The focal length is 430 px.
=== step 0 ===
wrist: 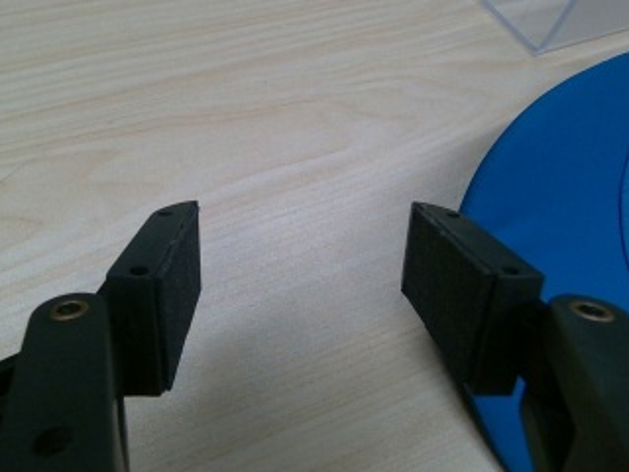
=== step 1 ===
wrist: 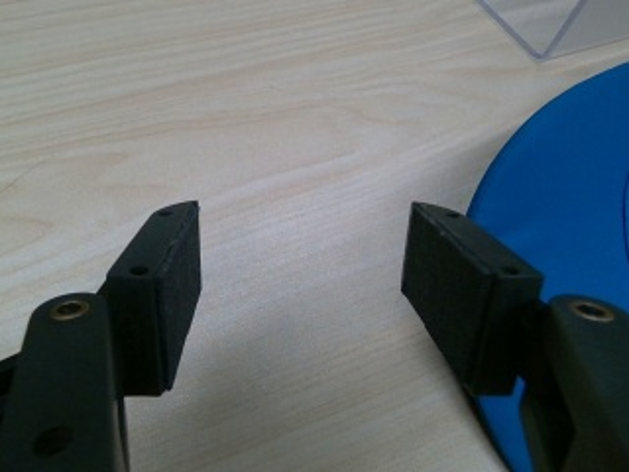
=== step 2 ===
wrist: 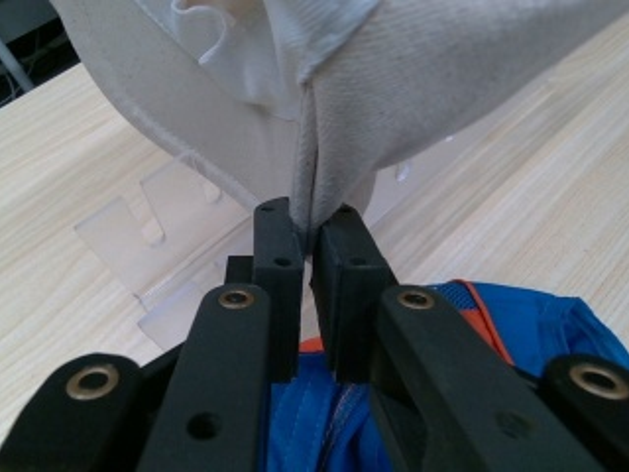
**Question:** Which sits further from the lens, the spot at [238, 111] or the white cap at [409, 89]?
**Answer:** Probably the spot at [238, 111].

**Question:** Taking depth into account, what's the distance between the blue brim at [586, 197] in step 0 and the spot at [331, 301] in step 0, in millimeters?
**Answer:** My estimate is 86 millimetres.

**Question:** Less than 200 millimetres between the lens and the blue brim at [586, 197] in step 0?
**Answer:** yep

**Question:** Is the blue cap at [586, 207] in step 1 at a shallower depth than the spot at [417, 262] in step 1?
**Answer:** nope

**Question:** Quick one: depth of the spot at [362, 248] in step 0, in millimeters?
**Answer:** The depth is 146 millimetres.

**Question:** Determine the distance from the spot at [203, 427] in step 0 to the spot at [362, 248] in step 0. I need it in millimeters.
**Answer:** ~74 millimetres

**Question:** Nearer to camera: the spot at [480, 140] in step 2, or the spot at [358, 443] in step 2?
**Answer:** That's the spot at [358, 443] in step 2.

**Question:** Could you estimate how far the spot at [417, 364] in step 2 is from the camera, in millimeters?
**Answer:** Its depth is about 63 millimetres.

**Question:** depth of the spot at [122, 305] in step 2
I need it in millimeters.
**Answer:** The camera is 232 millimetres from the spot at [122, 305] in step 2.

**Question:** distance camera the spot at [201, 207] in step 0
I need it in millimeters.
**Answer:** Somewhere near 146 millimetres.

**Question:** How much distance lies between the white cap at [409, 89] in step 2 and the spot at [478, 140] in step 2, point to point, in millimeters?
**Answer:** Approximately 207 millimetres.

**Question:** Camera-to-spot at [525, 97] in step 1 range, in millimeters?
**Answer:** It's about 196 millimetres away.

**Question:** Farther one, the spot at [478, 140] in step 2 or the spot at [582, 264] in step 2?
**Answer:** The farther one is the spot at [478, 140] in step 2.

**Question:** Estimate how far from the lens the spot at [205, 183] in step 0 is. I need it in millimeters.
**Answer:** It's roughly 151 millimetres from the lens.

